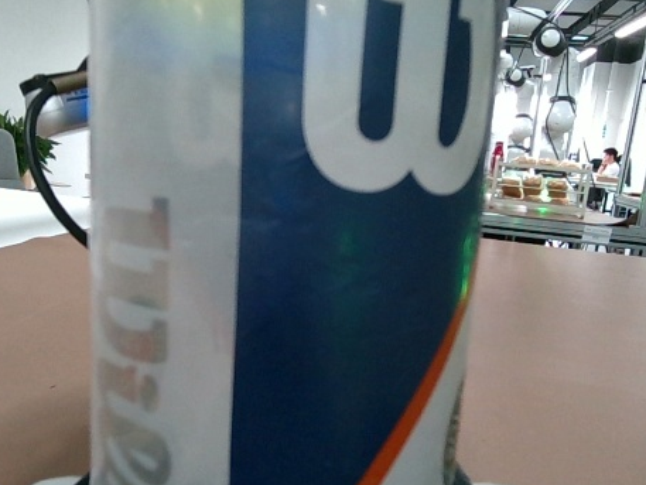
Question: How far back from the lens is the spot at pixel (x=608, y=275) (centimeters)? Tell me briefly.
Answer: Maybe 89 centimeters.

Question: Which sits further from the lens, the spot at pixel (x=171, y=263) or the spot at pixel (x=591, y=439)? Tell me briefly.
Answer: It would be the spot at pixel (x=591, y=439).

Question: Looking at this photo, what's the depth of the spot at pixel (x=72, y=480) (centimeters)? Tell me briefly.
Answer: It's roughly 12 centimeters from the lens.

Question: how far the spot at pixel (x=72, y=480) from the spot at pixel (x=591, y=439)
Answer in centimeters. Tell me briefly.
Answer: Around 33 centimeters, point to point.

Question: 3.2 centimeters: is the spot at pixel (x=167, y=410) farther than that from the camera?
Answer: yes

